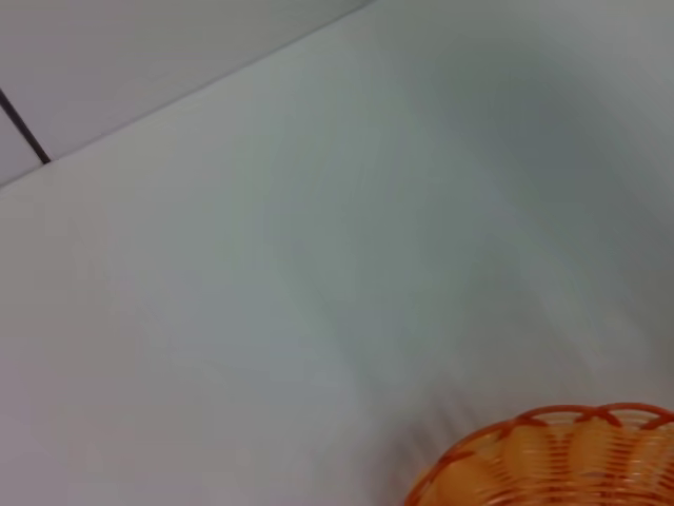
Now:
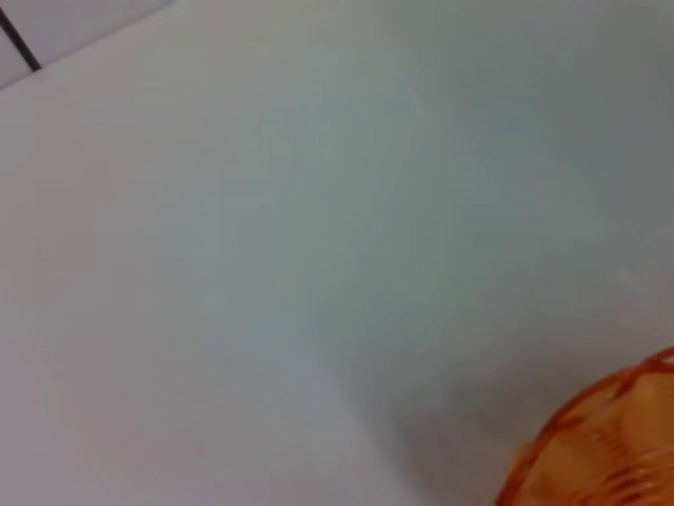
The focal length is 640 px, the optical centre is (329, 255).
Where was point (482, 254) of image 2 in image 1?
[404, 317]
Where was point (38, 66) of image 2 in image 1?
[48, 159]
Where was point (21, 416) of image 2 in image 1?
[39, 449]
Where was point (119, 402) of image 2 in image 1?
[118, 437]
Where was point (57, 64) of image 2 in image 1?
[68, 157]
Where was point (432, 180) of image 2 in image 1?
[366, 258]
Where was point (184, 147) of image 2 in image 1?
[170, 228]
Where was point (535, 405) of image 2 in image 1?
[441, 435]
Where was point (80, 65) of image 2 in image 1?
[83, 160]
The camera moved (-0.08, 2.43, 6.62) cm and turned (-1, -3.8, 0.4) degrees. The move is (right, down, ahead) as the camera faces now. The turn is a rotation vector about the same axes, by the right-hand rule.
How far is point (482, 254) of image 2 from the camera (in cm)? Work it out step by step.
Same point in image 1: (404, 317)
Lens distortion: small
With the camera's turn undone = (404, 317) rotated by (1, 3.8, -0.4) degrees = (448, 306)
Shift in y = 306 - 254 = 52 px
Pixels from centre = 306 - 255 = 51 px
Depth = (focal length * move down - pixels from centre * move ahead) / shift = (640 * 2.43 - 51 * 6.62) / 52 = (1555.2 - 337.62) / 52 = 1217.58 / 52 = 23.4 cm
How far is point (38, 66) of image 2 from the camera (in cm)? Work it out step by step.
Same point in image 1: (48, 159)
Lens distortion: small
With the camera's turn undone = (48, 159) rotated by (1, 3.8, -0.4) degrees = (96, 152)
Shift in y = 152 - 66 = 86 px
Pixels from centre = 152 - 255 = -103 px
Depth = (focal length * move down - pixels from centre * move ahead) / shift = (640 * 2.43 - (-103) * 6.62) / 86 = (1555.2 - (-681.86)) / 86 = 2237.06 / 86 = 26.0 cm
